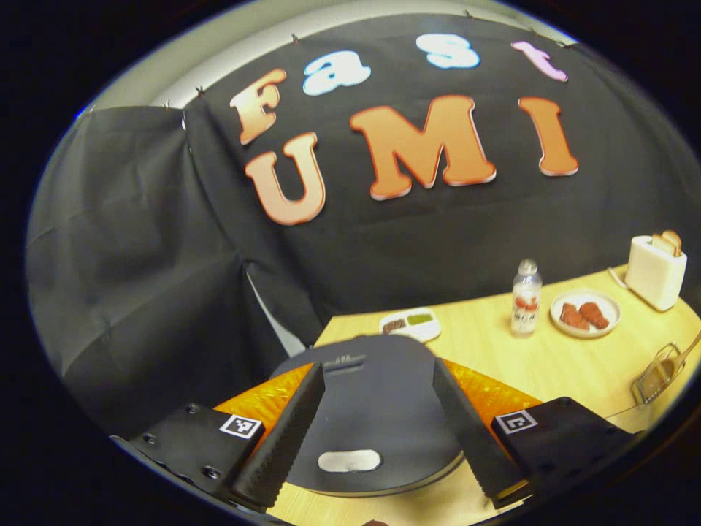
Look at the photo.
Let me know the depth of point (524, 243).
52 cm from the camera.
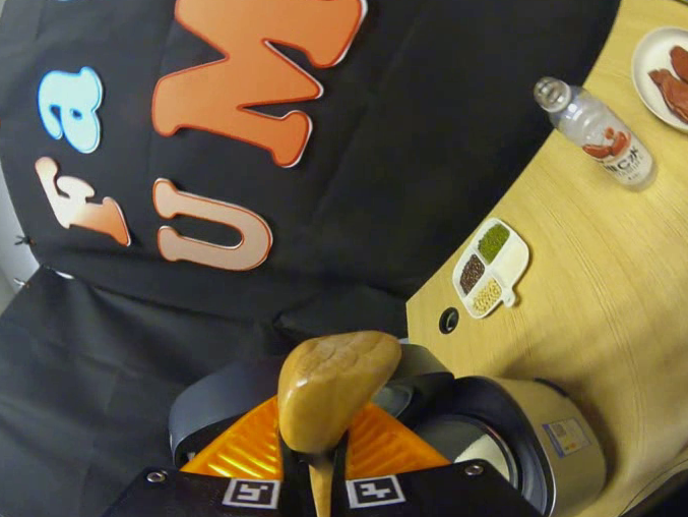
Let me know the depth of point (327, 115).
48 cm from the camera.
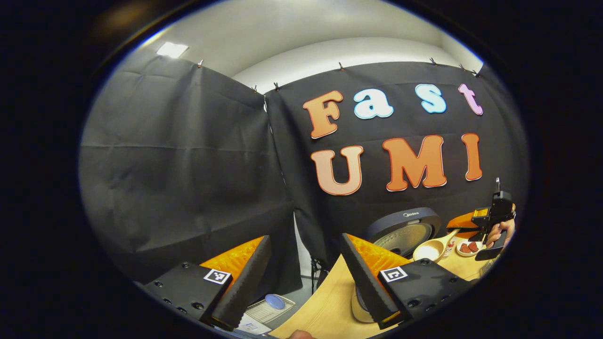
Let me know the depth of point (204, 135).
56 cm from the camera.
